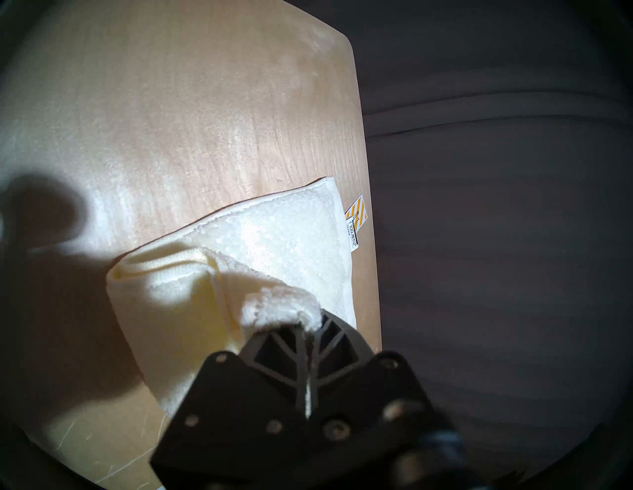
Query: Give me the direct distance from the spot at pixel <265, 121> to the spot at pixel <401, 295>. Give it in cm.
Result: 94.9
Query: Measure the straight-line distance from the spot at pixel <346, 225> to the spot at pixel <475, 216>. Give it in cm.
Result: 67.9
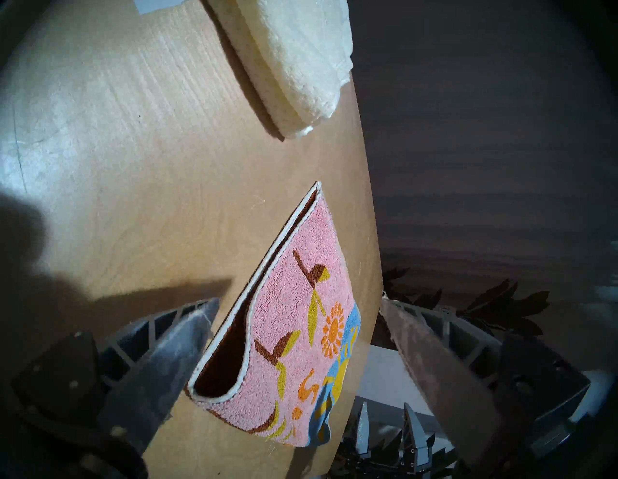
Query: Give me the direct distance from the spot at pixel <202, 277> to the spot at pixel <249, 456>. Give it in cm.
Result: 22.0
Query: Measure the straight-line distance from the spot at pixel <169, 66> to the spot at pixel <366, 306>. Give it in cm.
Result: 62.9
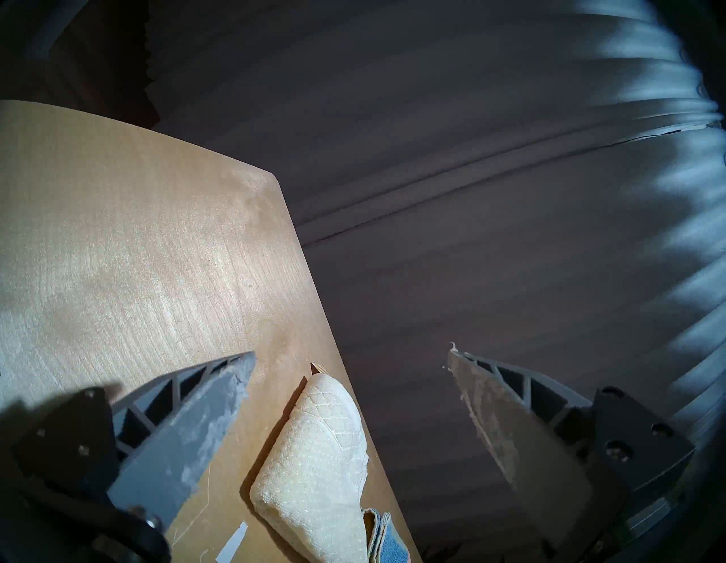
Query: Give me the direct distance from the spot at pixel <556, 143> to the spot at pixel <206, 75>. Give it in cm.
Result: 137.6
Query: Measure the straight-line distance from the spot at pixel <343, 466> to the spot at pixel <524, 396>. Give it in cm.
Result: 30.0
